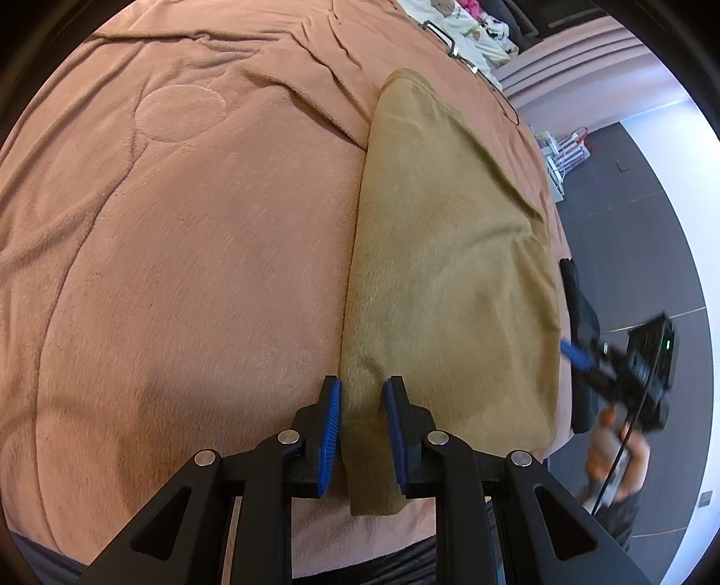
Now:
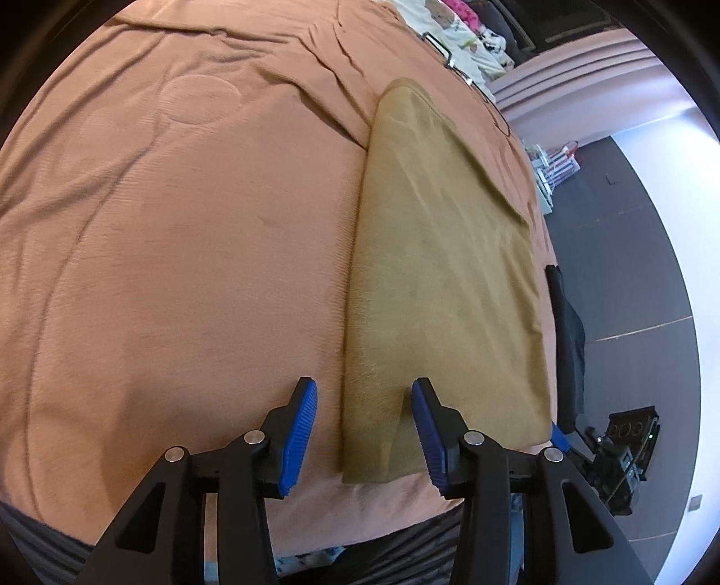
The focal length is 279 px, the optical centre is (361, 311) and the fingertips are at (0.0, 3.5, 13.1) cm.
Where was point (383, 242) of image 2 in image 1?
[383, 247]
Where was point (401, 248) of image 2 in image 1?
[403, 250]
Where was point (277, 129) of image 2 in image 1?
[264, 137]
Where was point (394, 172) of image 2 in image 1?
[395, 172]
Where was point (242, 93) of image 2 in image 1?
[226, 100]
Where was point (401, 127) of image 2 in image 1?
[402, 123]
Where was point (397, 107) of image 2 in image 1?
[397, 102]
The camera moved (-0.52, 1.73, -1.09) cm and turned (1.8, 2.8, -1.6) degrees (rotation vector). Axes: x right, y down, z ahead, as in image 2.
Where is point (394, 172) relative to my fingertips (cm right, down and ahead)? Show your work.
Same point in image 1: (395, 172)
Lens distortion: too large to triangulate
Depth ≈ 16.8 cm
Right of the camera ≈ 2.2 cm
Down from the camera ≈ -9.3 cm
Offset = (right, down, depth) − fingertips = (2.2, -9.3, 16.8) − (0.0, 3.5, 13.1) = (2.2, -12.8, 3.7) cm
If I closed now, would that point be between the fingertips? no
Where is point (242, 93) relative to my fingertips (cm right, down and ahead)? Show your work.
Same point in image 1: (226, 100)
Lens distortion: significant, but it mostly cancels in the depth
With the camera's turn undone = (226, 100) rotated by (-1.8, -2.8, 1.6) degrees = (218, 105)
Shift in x = 218 − 242 = -24 px
Pixels from centre = 218 − 361 = -143 px
Depth = (focal length × move right − pixels from centre × move ahead) / shift = (279 × (-0.52) − (-143) × (-1.09)) / (-24) = (-145.08 − 155.87) / (-24) = -300.95 / (-24) = 12.5 cm
Right of the camera ≈ -7.7 cm
Down from the camera ≈ -14.0 cm
Offset = (right, down, depth) − fingertips = (-7.7, -14.0, 12.5) − (0.0, 3.5, 13.1) = (-7.7, -17.5, -0.6) cm
If I closed now, would that point be between the fingertips? no
